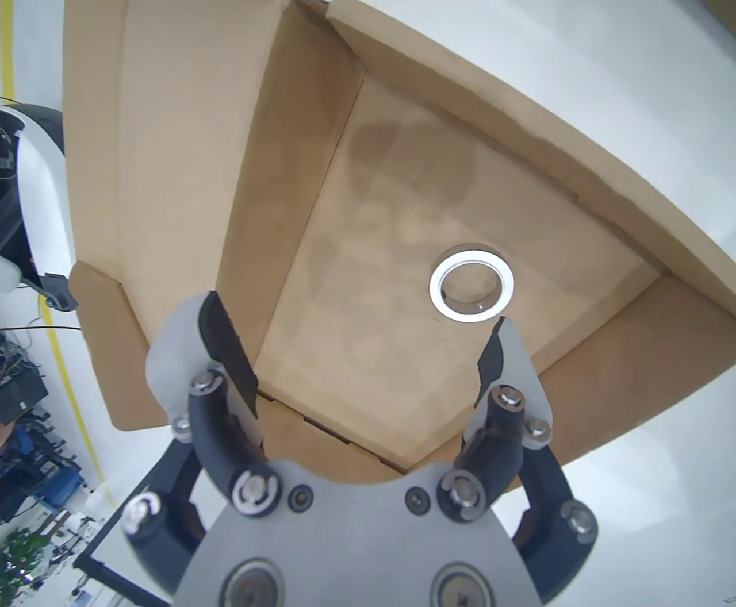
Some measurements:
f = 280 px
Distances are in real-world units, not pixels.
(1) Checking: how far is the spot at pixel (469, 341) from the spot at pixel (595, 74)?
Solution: approximately 163 millimetres
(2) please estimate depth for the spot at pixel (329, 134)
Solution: approximately 154 millimetres
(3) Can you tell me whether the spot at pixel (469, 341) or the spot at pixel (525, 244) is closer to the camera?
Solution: the spot at pixel (525, 244)
